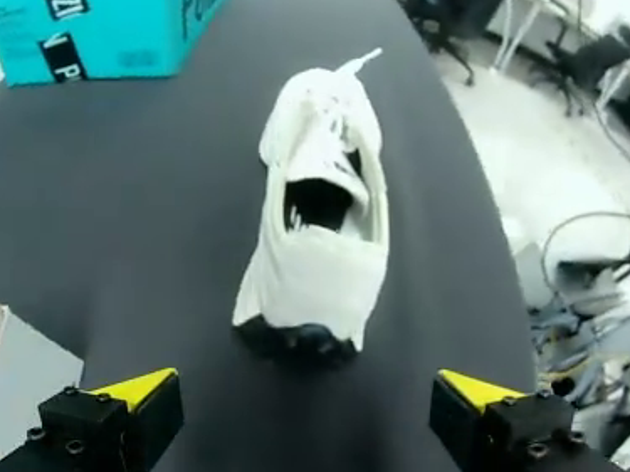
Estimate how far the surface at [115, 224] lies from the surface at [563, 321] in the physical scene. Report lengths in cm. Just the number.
112.8
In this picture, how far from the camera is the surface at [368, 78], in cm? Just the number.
45.6
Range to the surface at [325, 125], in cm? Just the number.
23.2
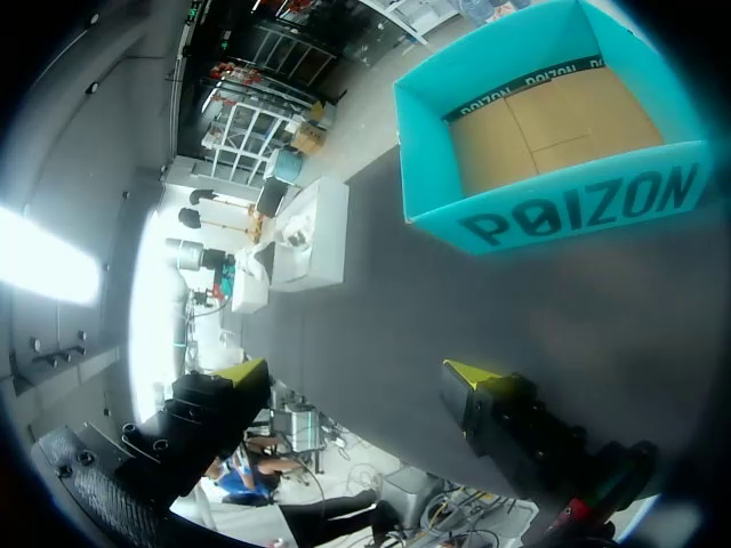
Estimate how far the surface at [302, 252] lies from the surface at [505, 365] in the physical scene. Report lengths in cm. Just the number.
75.0
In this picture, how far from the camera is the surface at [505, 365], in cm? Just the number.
27.2
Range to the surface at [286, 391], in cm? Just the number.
232.2
